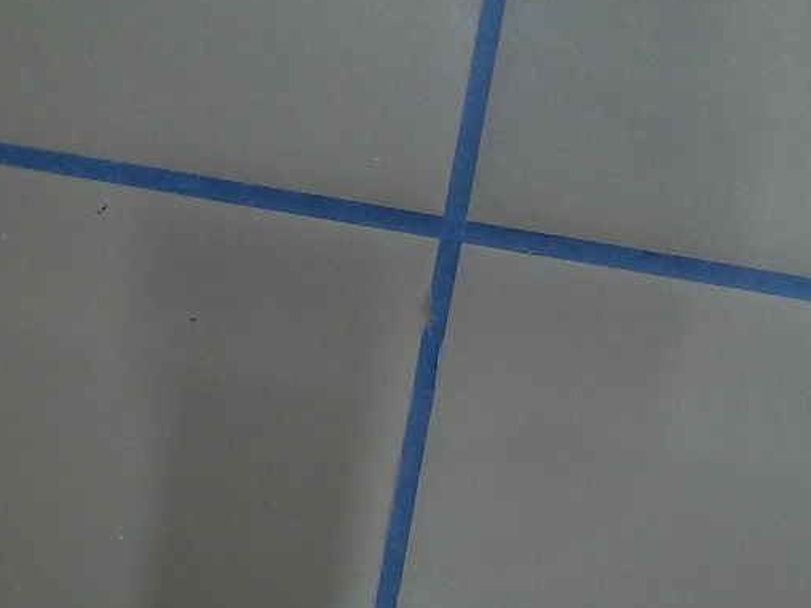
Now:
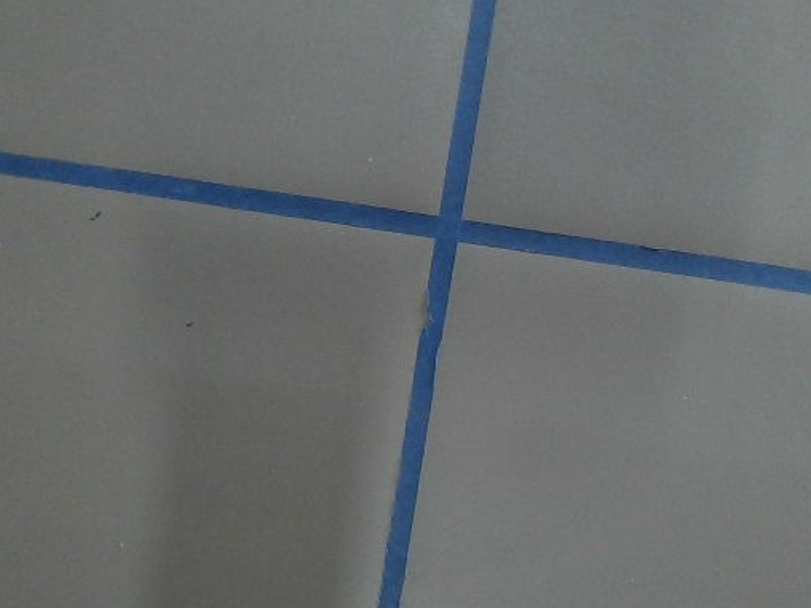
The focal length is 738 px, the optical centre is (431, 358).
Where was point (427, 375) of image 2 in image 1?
[428, 374]
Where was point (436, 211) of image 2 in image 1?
[441, 212]
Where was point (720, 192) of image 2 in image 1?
[723, 198]
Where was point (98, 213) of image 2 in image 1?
[104, 206]
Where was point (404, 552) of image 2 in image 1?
[402, 550]
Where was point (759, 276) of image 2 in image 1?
[759, 283]
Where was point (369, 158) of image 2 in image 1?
[375, 158]
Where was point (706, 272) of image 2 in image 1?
[707, 277]
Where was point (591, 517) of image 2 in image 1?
[589, 519]
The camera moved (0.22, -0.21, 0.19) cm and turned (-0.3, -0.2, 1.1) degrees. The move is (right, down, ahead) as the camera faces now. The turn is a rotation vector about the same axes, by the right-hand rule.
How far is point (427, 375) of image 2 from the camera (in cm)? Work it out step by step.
Same point in image 1: (428, 374)
Lens distortion: small
With the camera's turn undone = (428, 374) rotated by (0.3, 0.2, -1.1) degrees = (431, 370)
Parallax in y = 370 - 375 = -5 px, too small to triangulate
Depth by eye ~ 33.2 cm
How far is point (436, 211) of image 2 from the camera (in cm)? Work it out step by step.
Same point in image 1: (441, 212)
Lens distortion: small
With the camera's turn undone = (441, 212) rotated by (0.3, 0.2, -1.1) degrees = (441, 208)
Parallax in x = 441 - 436 = 5 px, too small to triangulate
Depth by eye ~ 32.9 cm
